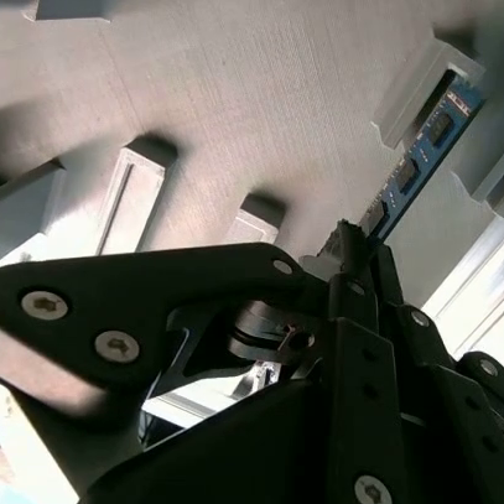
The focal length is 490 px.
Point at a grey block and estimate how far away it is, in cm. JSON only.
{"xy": [144, 164], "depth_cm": 18.0}
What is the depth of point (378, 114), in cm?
17.4
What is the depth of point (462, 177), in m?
0.180
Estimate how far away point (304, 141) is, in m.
0.184
